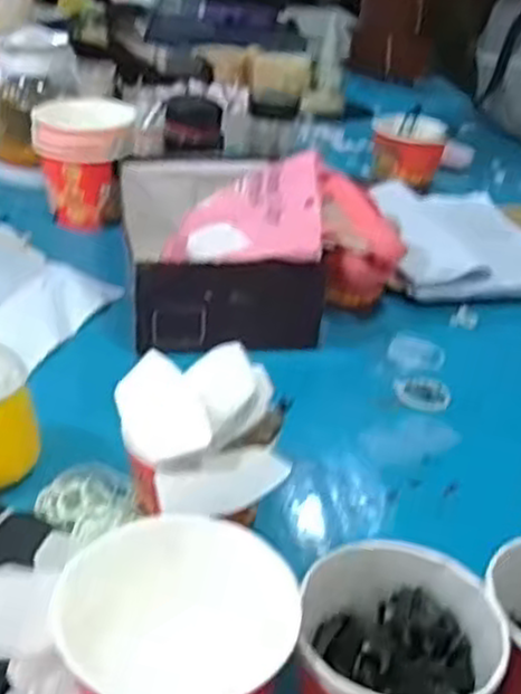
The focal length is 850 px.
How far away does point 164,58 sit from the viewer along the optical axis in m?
1.562

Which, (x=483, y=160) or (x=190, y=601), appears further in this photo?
(x=483, y=160)

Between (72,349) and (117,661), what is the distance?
1.485 feet

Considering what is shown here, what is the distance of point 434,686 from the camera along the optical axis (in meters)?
0.480

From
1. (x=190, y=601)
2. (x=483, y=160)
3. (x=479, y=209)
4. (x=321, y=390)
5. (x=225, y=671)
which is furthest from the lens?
(x=483, y=160)

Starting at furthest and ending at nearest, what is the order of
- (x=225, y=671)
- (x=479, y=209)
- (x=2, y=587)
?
(x=479, y=209), (x=2, y=587), (x=225, y=671)

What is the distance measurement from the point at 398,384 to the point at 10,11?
1045 millimetres

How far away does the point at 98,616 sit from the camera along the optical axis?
1.543 ft

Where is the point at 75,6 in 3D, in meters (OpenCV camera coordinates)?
(-0.341, -0.627, 1.573)

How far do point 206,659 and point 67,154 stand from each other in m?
0.762

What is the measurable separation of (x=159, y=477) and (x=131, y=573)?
9.9 centimetres

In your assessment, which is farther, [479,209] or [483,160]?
[483,160]

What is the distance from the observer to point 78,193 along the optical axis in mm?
1083

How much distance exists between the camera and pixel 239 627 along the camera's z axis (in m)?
0.463

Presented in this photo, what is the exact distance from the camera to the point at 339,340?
2.989ft

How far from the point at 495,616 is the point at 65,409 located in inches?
16.71

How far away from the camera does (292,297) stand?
85.4 centimetres

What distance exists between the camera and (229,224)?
0.904 m

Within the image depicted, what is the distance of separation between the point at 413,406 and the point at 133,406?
1.064ft

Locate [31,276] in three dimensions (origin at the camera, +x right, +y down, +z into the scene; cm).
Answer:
(-25.2, -7.7, 93.5)

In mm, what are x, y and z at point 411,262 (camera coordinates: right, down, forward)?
(176, -98, 990)

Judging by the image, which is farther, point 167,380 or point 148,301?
point 148,301

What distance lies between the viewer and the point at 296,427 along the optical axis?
2.532ft
